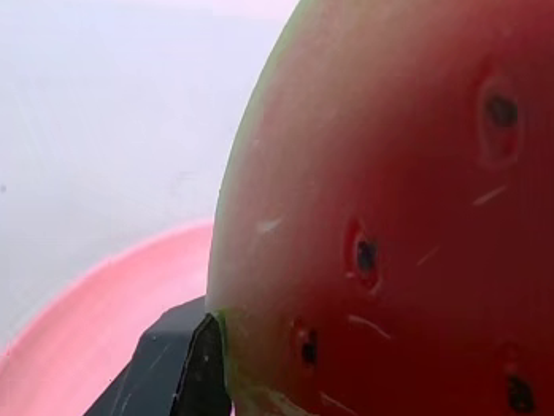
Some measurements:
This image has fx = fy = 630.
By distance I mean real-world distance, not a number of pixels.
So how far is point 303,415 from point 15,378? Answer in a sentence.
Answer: As the crow flies, point 303,415 to point 15,378 is 15.3 cm.
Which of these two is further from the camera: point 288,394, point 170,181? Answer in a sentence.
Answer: Checking point 288,394 against point 170,181, the farther from the camera turns out to be point 170,181.
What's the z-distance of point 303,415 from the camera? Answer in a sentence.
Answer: From where the picture was taken, point 303,415 is about 7.8 cm away.
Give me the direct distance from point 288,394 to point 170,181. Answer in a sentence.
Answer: Going straight from point 288,394 to point 170,181 covers 22.9 cm.
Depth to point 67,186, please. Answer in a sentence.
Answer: The estimated depth of point 67,186 from the camera is 29.8 cm.
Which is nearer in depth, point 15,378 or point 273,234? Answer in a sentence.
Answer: In this photo, of point 15,378 and point 273,234, the one closer to the camera is point 273,234.
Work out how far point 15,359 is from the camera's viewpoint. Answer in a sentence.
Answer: Point 15,359 sits 20.4 cm from the camera.
